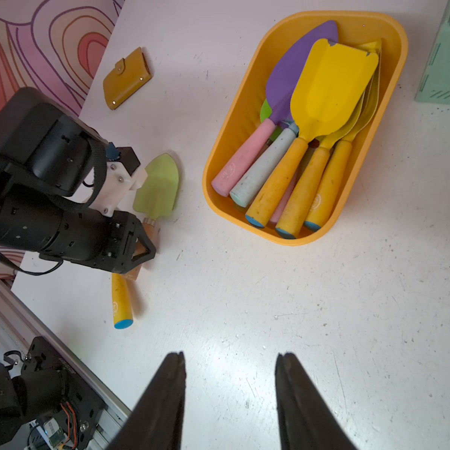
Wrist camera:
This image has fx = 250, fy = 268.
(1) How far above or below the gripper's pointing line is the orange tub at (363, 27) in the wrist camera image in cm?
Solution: Shift 14.5 cm up to line up.
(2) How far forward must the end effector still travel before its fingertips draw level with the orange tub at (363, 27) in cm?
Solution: It's 27.5 cm.
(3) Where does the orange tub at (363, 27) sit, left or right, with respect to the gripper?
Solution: Pretty sure it's right.
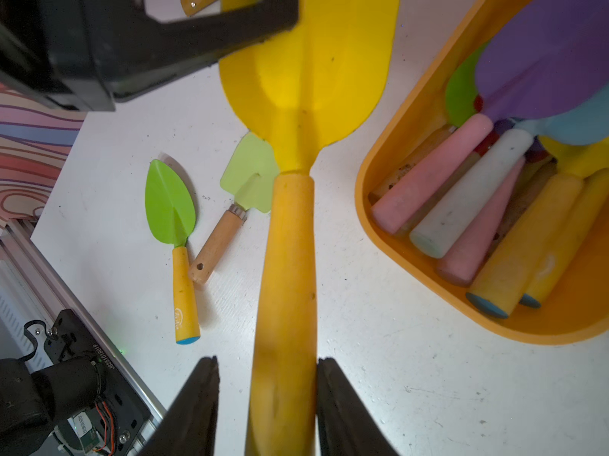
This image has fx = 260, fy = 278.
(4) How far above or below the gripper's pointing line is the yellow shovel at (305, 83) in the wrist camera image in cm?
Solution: Shift 9.1 cm up to line up.
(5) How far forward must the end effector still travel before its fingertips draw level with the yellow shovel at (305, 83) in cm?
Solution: It's 7.3 cm.
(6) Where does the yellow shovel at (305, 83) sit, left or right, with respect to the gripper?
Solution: Pretty sure it's right.
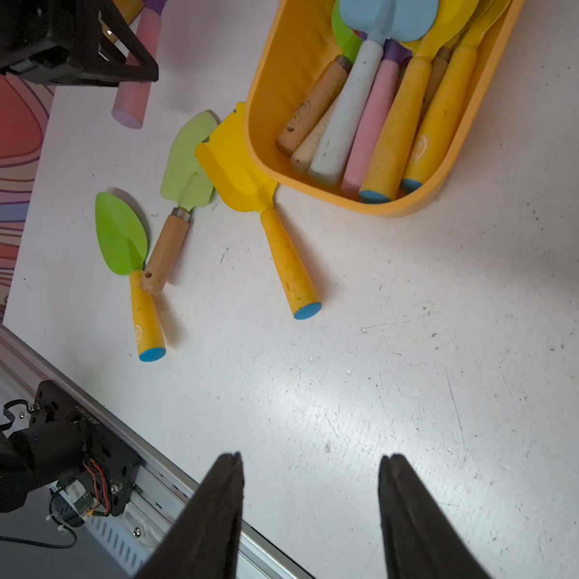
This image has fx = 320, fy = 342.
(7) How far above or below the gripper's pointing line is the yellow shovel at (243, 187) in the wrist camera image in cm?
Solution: Shift 2.6 cm up to line up.
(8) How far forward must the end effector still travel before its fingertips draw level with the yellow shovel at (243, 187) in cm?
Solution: It's 27.6 cm.
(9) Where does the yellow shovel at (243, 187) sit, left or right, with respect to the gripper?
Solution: Pretty sure it's left.
